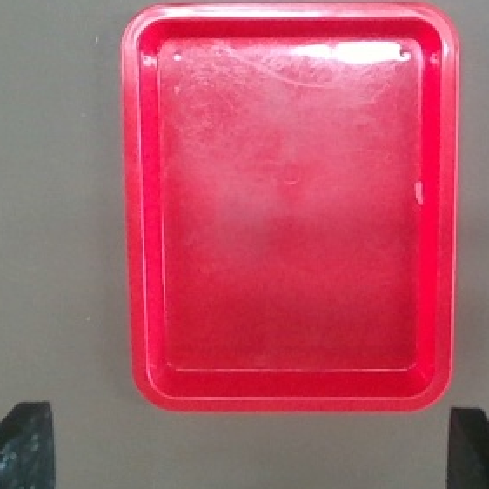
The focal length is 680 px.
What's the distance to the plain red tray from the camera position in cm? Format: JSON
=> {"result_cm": 55.2}
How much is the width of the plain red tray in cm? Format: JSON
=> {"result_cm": 26.9}
